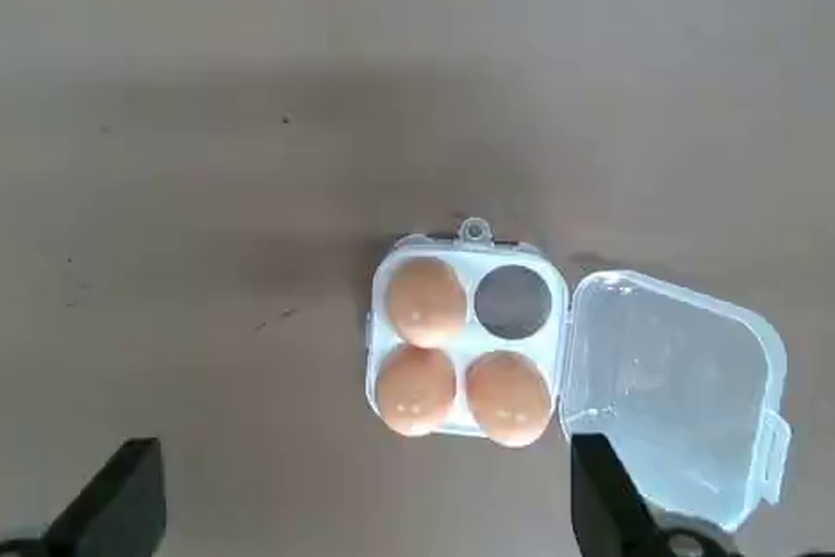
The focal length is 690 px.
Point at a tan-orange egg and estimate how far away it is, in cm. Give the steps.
Pixel: (427, 300)
Opposite edges: (426, 257), (426, 347)
Size in the image = 347 - 257 = 90 px
Actual size ≈ 4.5 cm
Depth = focal length × actual size / size in the image = 690 × 4.5 / 90 = 34.5 cm
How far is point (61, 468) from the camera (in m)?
0.431
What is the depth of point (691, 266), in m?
0.383
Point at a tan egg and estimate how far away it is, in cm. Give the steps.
Pixel: (509, 400)
Opposite edges: (497, 353), (520, 445)
Size in the image = √((520 - 497)² + (445 - 353)²) = 95 px
Actual size ≈ 4.7 cm
Depth = focal length × actual size / size in the image = 690 × 4.7 / 95 = 34.1 cm
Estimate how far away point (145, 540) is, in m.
0.131
